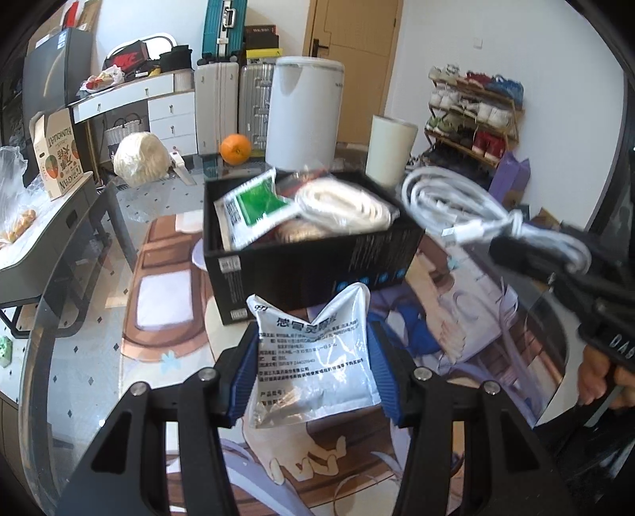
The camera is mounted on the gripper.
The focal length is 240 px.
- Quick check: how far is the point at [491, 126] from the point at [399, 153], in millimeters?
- 1195 mm
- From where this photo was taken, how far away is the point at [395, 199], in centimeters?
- 22.0 cm
